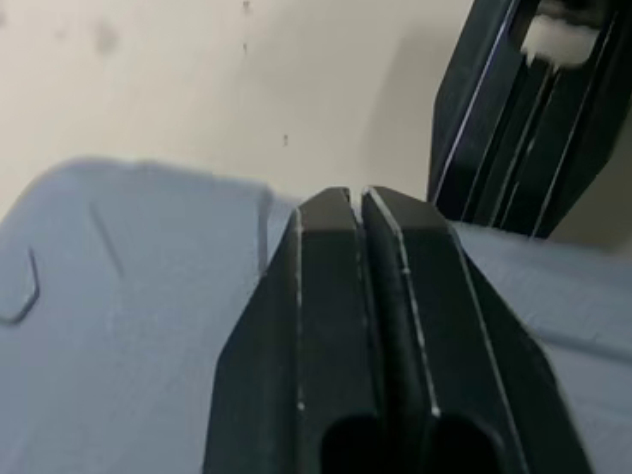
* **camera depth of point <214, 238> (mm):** 107
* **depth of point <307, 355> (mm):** 60
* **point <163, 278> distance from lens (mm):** 104
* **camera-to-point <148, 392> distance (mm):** 96
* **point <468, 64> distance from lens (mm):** 136
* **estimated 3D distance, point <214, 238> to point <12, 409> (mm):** 39
